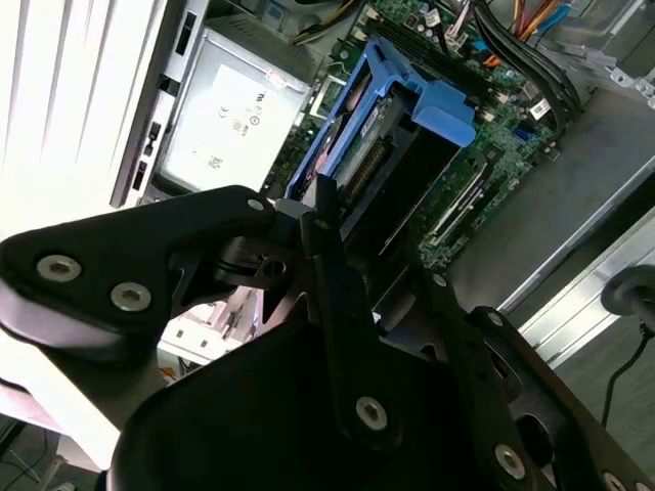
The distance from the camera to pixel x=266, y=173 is 315 mm.
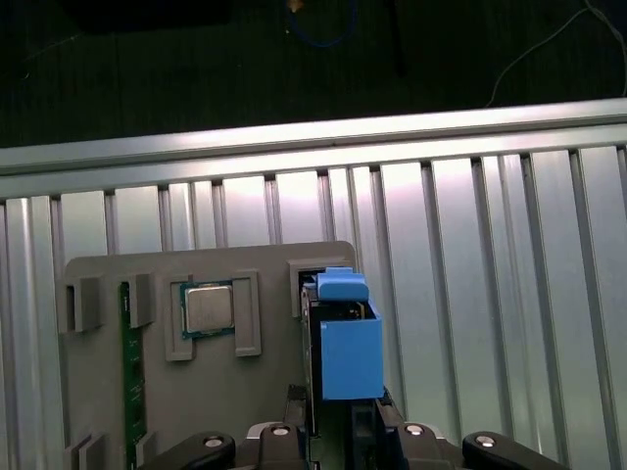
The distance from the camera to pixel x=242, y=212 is 287 mm.
